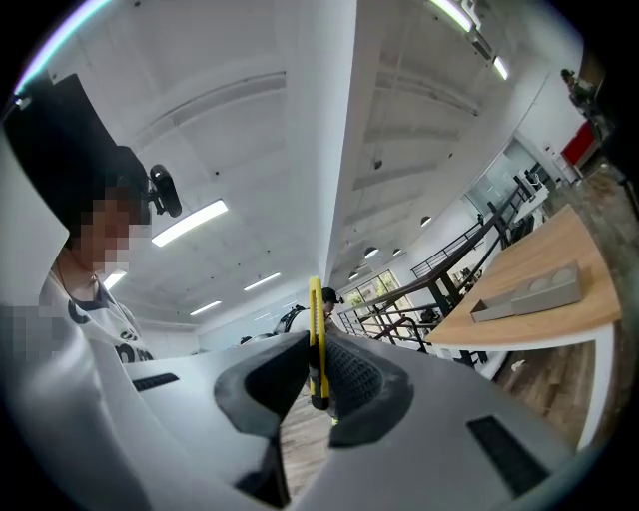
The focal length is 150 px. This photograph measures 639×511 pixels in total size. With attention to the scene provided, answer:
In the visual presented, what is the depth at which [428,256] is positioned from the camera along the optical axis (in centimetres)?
728.3

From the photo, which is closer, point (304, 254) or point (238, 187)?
point (238, 187)

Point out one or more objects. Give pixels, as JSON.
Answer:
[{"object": "knife", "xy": [316, 328]}]

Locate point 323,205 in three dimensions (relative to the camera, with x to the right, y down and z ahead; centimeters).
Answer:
(6.2, -75.3, 211.6)

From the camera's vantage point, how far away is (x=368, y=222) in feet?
18.784

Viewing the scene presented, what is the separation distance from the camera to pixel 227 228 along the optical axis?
3118mm

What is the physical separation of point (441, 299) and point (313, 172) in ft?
6.728

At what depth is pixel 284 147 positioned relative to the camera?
2.174m

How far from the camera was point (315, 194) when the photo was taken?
7.391 feet

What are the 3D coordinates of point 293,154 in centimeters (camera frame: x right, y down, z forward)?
(-45.5, -176.4, 227.5)

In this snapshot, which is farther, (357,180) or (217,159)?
(357,180)

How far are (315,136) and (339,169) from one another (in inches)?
21.95

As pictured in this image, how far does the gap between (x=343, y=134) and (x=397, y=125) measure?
2.916 m

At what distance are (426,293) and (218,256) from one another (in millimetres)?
10236

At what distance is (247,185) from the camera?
2.486 metres

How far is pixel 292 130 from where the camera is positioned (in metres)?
1.799

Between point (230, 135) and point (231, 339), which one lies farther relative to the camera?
point (231, 339)

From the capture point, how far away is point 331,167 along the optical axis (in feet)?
4.621
